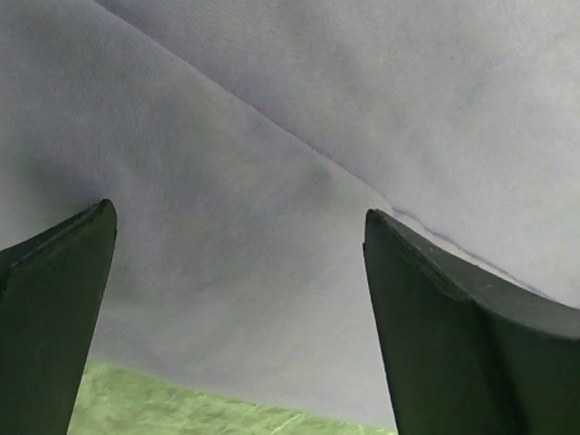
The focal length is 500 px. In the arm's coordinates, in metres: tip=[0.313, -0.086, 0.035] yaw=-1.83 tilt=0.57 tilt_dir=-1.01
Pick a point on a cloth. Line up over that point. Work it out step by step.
Cloth: at (252, 49)
Where the gripper would land: (211, 178)
Offset right in the image ≈ 0.014 m
Offset up in the image ≈ 0.043 m
Image right, in the arm's axes = (cos(yaw), sin(yaw)) = (cos(-1.83), sin(-1.83)) = (-0.256, -0.967)
Image up, in the arm's axes = (-sin(yaw), cos(yaw)) = (0.967, -0.256)
Move = offset right × image right + offset up × image up = 0.014 × (-0.256, -0.967) + 0.043 × (0.967, -0.256) = (0.038, -0.025) m
Target = tip + move = (0.313, -0.086) + (0.038, -0.025) = (0.351, -0.111) m
Distance to move = √(0.038² + (-0.025)²) = 0.045 m
Lined up before the move (within 0.02 m)? 0.045 ≥ 0.02, so no
